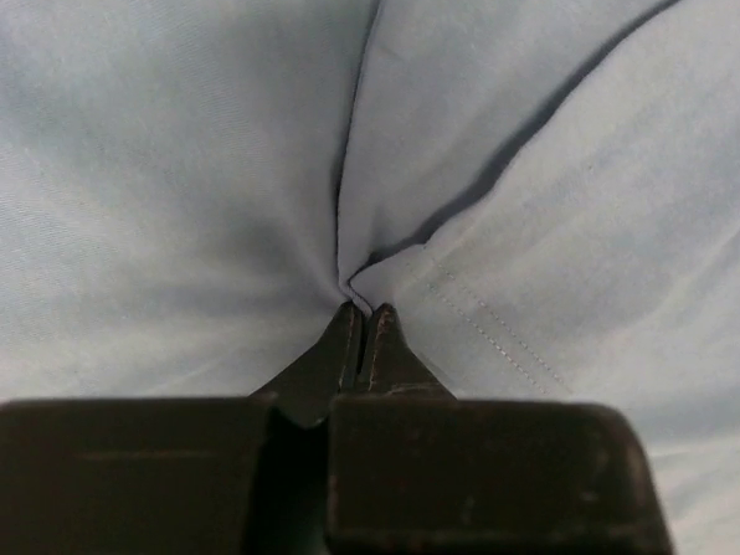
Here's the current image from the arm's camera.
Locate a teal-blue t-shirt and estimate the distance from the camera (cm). x=188, y=147, 12.0 cm
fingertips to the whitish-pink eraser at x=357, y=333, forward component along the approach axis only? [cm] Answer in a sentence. This image doesn't seem to have a whitish-pink eraser in it.
